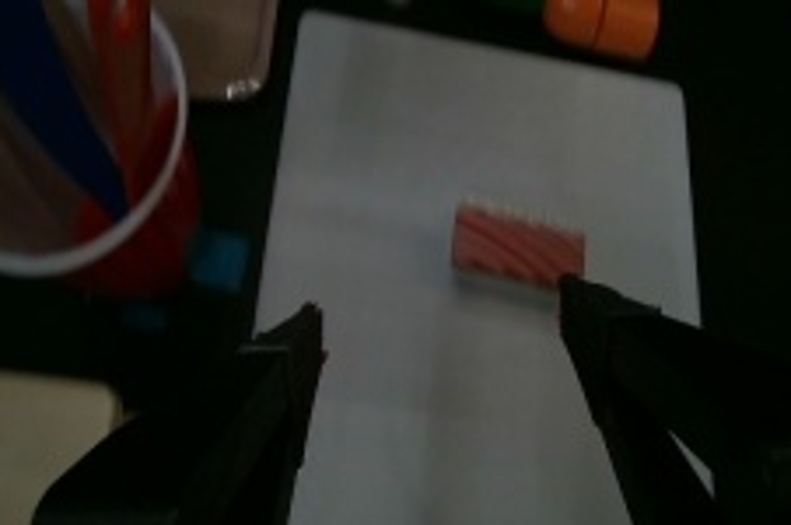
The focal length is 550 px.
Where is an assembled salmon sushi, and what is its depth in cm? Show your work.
Location: (512, 246)
Endpoints: (454, 234), (584, 265)
Size in the image = √((584 − 454)² + (265 − 234)²) = 134 px
Physical size ≈ 7.3 cm
Depth = focal length × physical size / size in the image = 550 × 7.3 / 134 = 30.0 cm
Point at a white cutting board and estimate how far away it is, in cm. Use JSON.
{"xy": [404, 512], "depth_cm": 29.4}
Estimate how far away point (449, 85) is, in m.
0.353
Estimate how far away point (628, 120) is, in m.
0.365
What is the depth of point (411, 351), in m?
0.314
